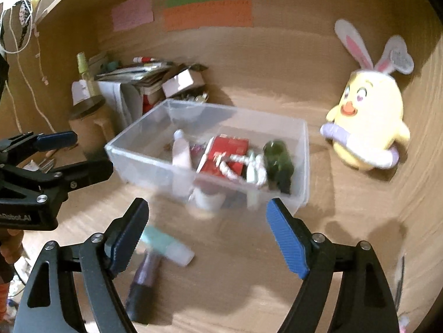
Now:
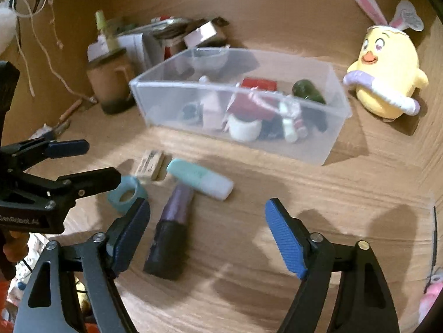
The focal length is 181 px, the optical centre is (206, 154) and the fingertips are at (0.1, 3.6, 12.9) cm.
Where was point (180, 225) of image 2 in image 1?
[148, 288]
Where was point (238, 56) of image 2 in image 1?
[212, 111]
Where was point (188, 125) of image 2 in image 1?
[159, 187]
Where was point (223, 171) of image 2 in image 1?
[187, 240]
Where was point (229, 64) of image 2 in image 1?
[205, 116]
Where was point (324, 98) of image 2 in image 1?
[293, 163]
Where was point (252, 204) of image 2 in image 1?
[210, 269]
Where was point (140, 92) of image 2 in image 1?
[115, 156]
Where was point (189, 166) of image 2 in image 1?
[158, 235]
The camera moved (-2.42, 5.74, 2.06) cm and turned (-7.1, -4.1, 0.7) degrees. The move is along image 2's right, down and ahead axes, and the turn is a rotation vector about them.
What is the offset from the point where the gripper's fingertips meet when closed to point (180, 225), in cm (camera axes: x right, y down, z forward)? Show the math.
Same point in image 1: (148, 288)
Lens distortion: too large to triangulate
Estimated depth ≈ 13.3 cm
Right of the camera ≈ -2.0 cm
Down from the camera ≈ 5.5 cm
Offset = (right, down, depth) - fingertips = (-2.0, 5.5, 13.3) - (0.1, 3.6, 12.9) = (-2.1, 1.9, 0.4) cm
If I closed now, would that point be between the fingertips? no
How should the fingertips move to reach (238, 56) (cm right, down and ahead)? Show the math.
Same point in image 1: (212, 111)
Lens distortion: too large to triangulate
Estimated depth ≈ 27.8 cm
Right of the camera ≈ 5.6 cm
Down from the camera ≈ -17.1 cm
Offset = (right, down, depth) - fingertips = (5.6, -17.1, 27.8) - (0.1, 3.6, 12.9) = (5.5, -20.7, 14.9) cm
If I closed now, would that point be between the fingertips? no
